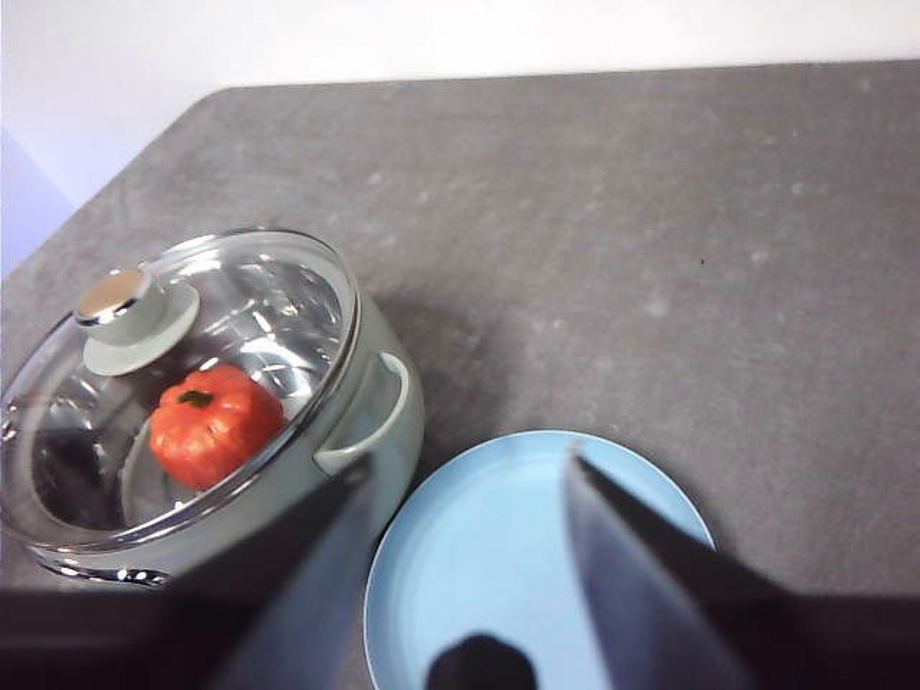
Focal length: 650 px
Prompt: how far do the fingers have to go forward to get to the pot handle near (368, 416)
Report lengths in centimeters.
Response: About 20.9 cm.

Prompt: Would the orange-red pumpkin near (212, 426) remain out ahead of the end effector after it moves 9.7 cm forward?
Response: Yes.

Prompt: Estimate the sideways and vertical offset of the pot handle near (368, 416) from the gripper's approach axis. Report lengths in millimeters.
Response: To center the pot handle near (368, 416) on the tool axis, the gripper moves 57 mm left and 98 mm down.

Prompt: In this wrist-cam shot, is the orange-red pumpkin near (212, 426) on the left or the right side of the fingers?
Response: I'm going with left.

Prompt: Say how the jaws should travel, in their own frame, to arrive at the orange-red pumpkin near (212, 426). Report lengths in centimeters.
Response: It's 15.6 cm left, 11.6 cm down and 23.2 cm forward in the gripper's frame.

